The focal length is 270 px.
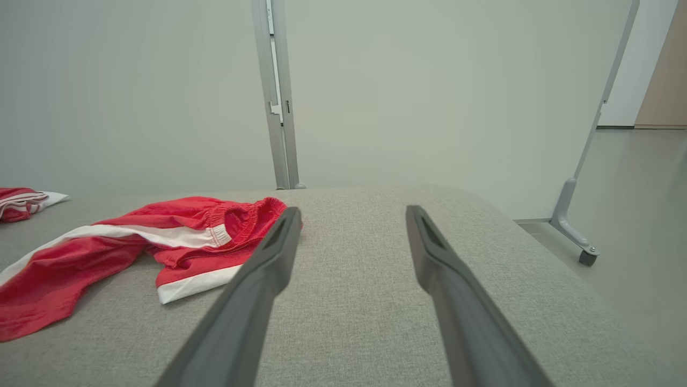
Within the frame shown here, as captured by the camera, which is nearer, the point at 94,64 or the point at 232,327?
the point at 232,327

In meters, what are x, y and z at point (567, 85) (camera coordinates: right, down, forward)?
(0.685, -0.329, 0.782)

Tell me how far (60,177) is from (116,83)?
14.58 inches

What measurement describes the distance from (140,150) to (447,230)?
869 mm

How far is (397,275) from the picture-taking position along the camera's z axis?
0.993 feet

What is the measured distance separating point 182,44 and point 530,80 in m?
0.985

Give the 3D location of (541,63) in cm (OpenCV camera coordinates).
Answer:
(58.2, -37.9, 75.4)

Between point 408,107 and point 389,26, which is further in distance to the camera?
point 408,107

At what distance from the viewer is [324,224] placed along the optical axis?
0.396 m

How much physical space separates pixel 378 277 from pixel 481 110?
723 millimetres

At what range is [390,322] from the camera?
250 millimetres

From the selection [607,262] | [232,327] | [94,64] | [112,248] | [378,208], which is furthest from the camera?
[607,262]

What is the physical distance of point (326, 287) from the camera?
0.937 ft

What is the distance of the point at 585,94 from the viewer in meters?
0.794

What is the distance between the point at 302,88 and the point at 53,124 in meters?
0.730

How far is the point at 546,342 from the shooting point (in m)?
0.232

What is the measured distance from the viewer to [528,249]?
1.198 feet

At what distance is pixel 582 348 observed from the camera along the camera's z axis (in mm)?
228

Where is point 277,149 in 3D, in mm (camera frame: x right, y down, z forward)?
(-201, -134, 809)

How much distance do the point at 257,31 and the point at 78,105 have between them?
55.2 cm

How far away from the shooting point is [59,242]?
271 millimetres

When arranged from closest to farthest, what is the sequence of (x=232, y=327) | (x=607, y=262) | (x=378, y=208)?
(x=232, y=327)
(x=378, y=208)
(x=607, y=262)

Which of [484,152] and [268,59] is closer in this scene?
[268,59]
